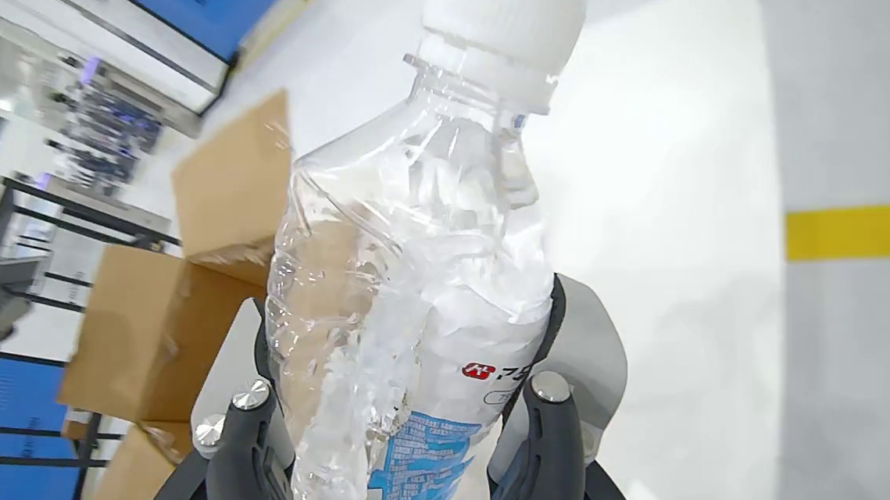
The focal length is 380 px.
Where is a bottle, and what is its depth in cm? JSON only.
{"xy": [428, 297], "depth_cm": 8.4}
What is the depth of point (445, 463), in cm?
10.5
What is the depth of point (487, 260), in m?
0.084
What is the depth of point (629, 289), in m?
0.272
